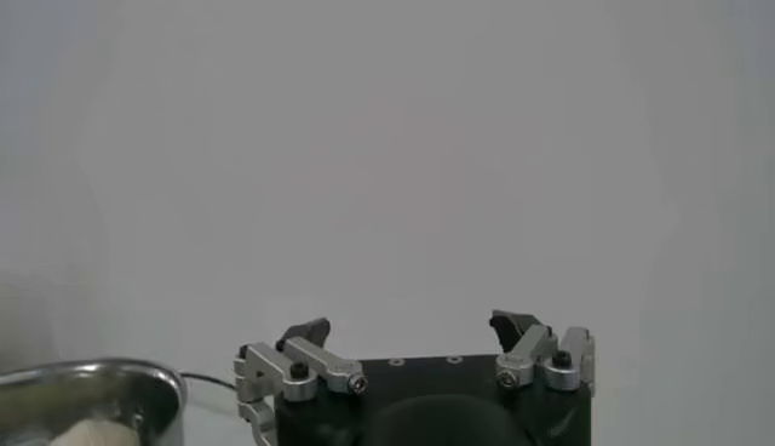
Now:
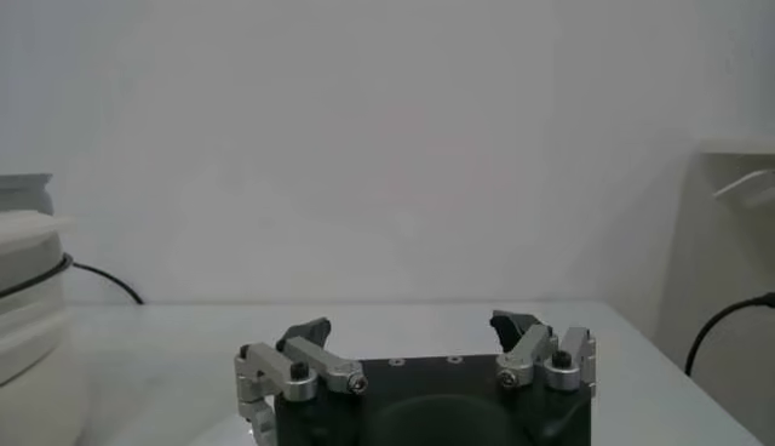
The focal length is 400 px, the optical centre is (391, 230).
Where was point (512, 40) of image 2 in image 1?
[746, 208]
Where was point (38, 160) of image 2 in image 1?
[198, 279]
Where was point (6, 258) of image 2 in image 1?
out of view
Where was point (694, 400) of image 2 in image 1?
out of view
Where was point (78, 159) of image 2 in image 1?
[228, 284]
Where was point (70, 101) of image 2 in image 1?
[227, 232]
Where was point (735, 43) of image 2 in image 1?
out of view
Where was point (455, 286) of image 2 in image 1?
out of view
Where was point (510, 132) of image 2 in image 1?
[734, 331]
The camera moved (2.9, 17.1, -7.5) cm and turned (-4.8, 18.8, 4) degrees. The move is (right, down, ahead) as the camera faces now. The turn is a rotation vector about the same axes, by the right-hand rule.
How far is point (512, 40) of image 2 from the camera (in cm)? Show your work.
Same point in image 1: (746, 208)
Lens distortion: small
Corrected for the turn = (746, 208) rotated by (4.8, -18.8, -4) degrees = (558, 165)
Shift in y = 165 − 40 = 125 px
Pixels from centre = 165 − 230 = -65 px
Depth = (focal length × move down − pixels from centre × move ahead) ÷ shift = (400 × 17.1 − (-65) × (-7.5)) ÷ 125 = (6840 − 487.5) ÷ 125 = 6352.5 ÷ 125 = 50.8 cm
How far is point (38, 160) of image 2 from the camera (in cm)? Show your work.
Same point in image 1: (198, 279)
Lens distortion: small
Corrected for the turn = (198, 279) rotated by (4.8, -18.8, -4) degrees = (5, 275)
Shift in y = 275 − 160 = 115 px
Pixels from centre = 275 − 230 = 45 px
Depth = (focal length × move down − pixels from centre × move ahead) ÷ shift = (400 × 17.1 − 45 × (-7.5)) ÷ 115 = (6840 − (-337.5)) ÷ 115 = 7177.5 ÷ 115 = 62.4 cm
